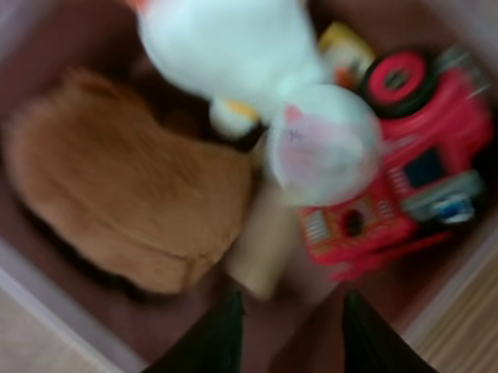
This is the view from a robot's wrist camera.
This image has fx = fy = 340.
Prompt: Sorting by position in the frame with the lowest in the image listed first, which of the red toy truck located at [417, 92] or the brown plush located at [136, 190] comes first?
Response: the brown plush

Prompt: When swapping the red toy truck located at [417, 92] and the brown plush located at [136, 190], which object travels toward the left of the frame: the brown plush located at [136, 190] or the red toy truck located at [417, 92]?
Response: the red toy truck

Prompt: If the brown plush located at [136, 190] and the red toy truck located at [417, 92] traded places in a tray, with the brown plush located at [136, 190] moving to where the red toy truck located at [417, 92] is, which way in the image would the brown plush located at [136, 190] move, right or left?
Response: right

